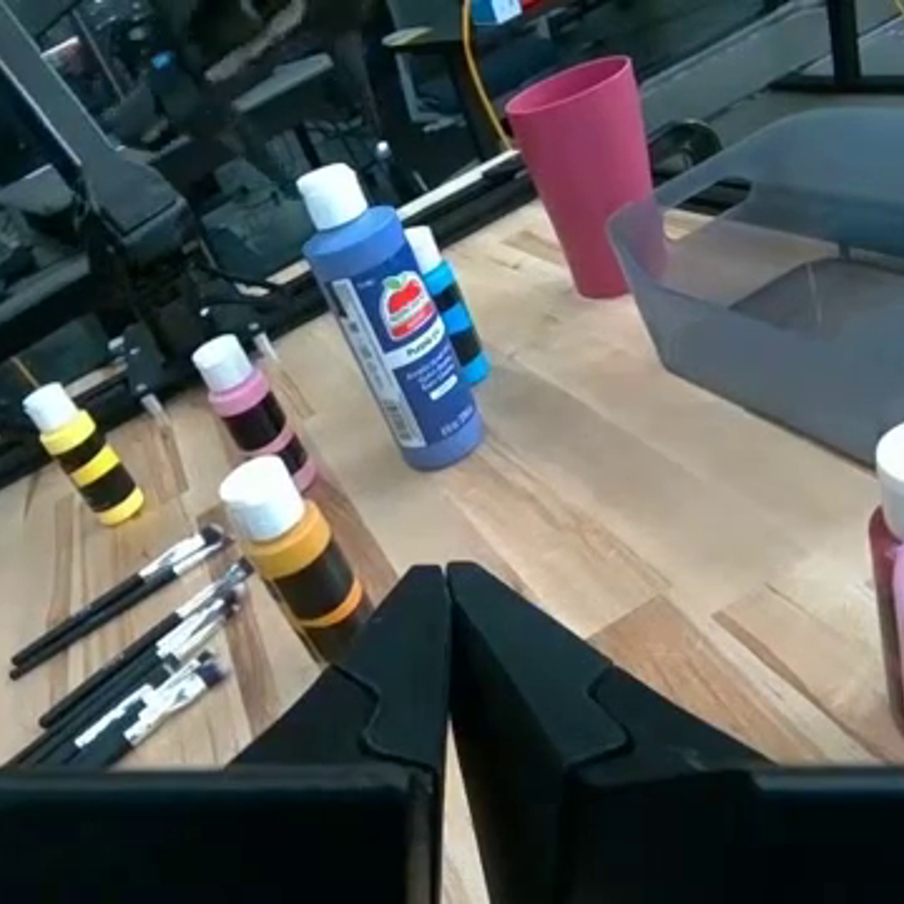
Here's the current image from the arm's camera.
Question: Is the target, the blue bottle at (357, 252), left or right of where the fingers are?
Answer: Left.

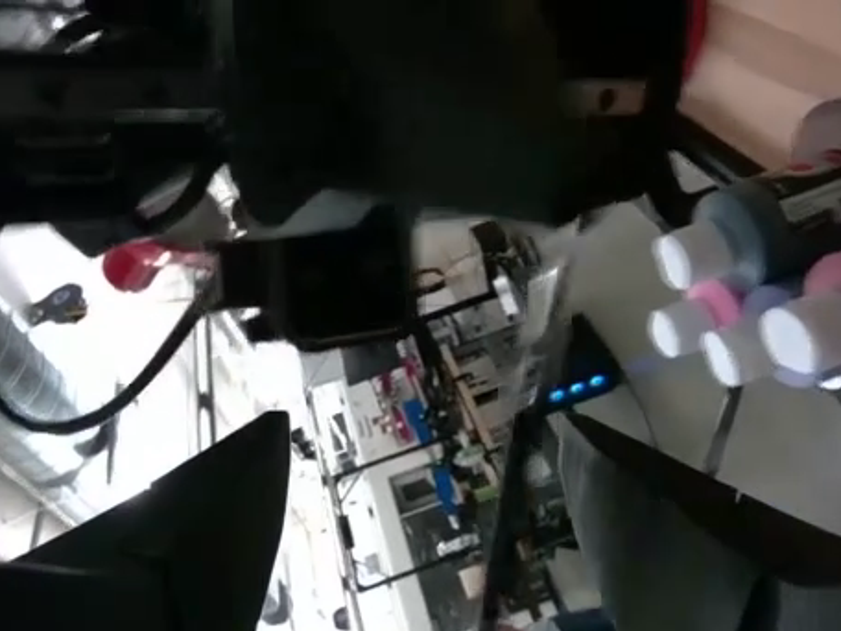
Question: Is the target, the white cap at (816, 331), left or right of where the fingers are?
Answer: Right.

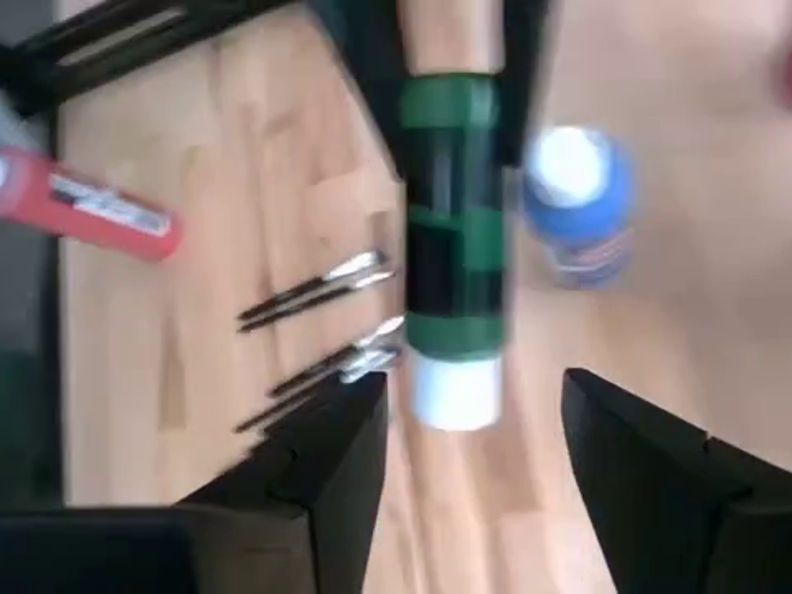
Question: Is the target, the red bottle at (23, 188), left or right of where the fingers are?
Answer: Left.

